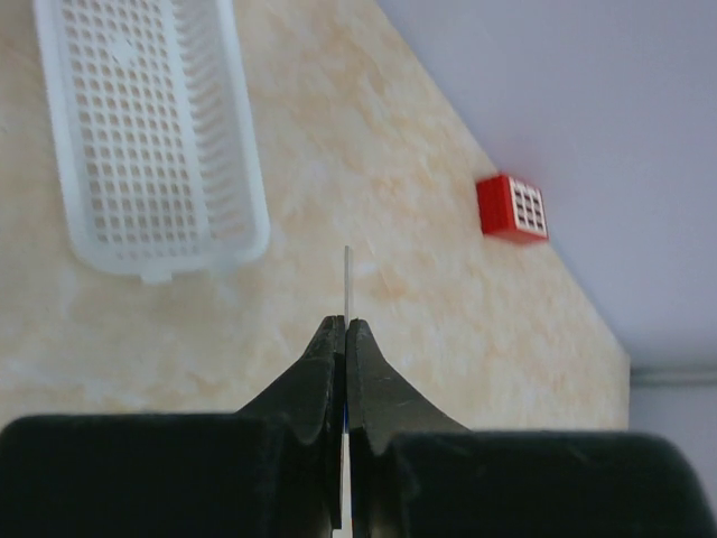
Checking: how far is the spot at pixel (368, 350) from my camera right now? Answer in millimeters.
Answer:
112 millimeters.
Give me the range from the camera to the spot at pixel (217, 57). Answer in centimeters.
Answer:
28.5 centimeters.
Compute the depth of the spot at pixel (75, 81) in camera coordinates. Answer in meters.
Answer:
0.251 meters.
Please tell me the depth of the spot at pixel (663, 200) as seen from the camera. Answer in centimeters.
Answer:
55.3 centimeters.
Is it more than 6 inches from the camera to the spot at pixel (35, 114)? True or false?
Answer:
True.
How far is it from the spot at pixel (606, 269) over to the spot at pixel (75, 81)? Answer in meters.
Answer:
0.653 meters.
